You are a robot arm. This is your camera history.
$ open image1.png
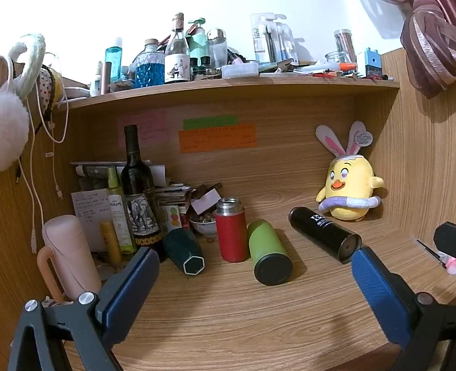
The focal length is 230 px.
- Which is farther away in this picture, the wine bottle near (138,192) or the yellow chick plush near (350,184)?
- the yellow chick plush
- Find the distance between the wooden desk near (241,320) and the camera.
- 11.8 in
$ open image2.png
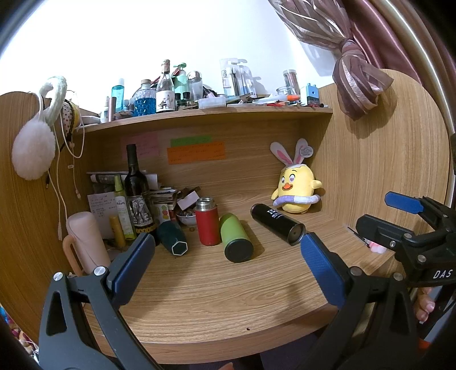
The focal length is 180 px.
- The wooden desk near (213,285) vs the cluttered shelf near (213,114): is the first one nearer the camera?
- yes
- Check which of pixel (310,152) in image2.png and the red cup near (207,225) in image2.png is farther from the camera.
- pixel (310,152) in image2.png
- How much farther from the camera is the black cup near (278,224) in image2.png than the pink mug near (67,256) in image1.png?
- 5.6 in
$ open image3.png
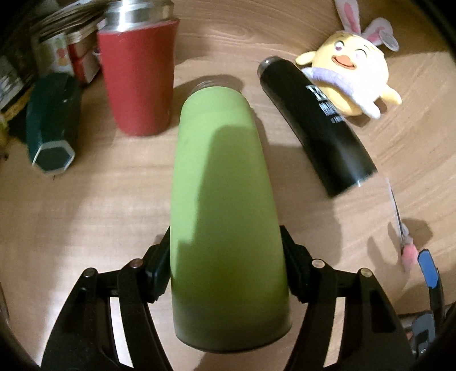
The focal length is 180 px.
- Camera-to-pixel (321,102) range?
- 6.3 in
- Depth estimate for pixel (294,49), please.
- 10.8 in
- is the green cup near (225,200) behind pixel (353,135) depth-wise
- no
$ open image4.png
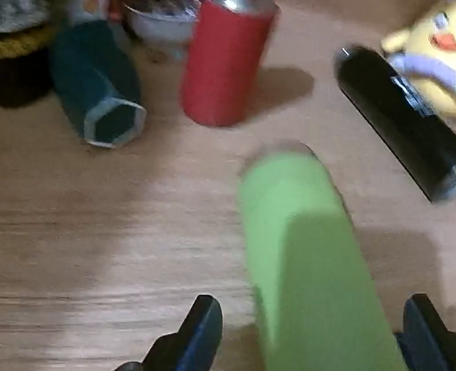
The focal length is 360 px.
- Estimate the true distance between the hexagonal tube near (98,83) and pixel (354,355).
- 8.9 in
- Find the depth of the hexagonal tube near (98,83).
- 9.2 in
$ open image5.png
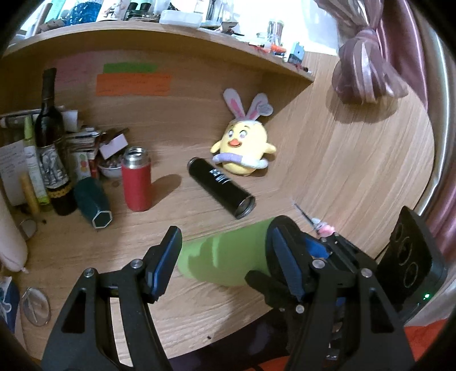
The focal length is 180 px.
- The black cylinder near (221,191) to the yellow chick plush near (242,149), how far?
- 6.9 in
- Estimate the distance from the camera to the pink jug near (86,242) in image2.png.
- 10.8 in
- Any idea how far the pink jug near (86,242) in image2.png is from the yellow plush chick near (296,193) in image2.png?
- 24.6 in
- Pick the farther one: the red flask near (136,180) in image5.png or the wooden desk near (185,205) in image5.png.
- the wooden desk
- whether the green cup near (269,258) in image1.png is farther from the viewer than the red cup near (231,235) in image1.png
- no
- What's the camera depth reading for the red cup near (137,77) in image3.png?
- 3.7 in
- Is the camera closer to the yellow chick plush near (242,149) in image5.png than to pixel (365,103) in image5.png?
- no
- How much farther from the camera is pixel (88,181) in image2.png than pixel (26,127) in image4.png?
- 5.9 in
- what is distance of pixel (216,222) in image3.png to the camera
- 3.0 in
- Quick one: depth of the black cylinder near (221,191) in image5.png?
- 15.7 in
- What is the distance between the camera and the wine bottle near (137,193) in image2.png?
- 16.6 in
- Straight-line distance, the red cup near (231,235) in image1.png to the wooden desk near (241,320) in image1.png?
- 7.1 in
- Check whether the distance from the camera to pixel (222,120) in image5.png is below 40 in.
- yes
